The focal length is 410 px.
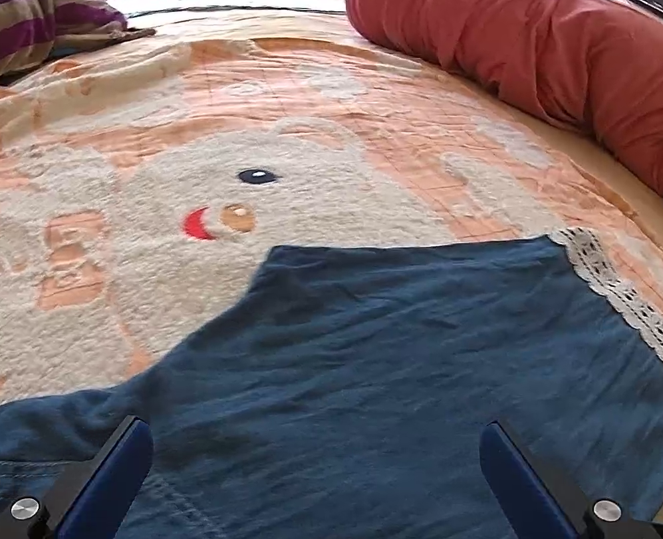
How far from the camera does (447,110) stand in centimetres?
56.3

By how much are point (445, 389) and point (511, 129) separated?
20.01 inches

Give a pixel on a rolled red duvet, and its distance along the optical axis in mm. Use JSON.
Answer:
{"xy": [620, 86], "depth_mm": 522}

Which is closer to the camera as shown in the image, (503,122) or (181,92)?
(181,92)

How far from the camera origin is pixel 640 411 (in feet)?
0.63

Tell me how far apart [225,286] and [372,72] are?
53.3 centimetres

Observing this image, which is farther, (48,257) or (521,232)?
(521,232)

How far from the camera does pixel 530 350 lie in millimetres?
217

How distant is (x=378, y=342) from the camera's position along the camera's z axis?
0.20m

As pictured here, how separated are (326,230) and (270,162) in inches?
4.14

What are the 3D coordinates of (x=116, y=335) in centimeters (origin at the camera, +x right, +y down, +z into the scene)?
(-11.5, 3.3, 19.4)

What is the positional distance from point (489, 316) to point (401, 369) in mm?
73

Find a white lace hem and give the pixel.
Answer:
(646, 319)

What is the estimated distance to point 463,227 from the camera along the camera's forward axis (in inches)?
12.96

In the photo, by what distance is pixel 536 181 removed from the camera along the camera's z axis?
1.414 ft

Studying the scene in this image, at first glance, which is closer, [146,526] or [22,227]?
[146,526]

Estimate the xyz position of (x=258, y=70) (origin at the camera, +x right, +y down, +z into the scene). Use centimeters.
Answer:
(-10.4, -29.7, 54.9)

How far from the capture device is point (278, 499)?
13.9 cm

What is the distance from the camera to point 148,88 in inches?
17.66
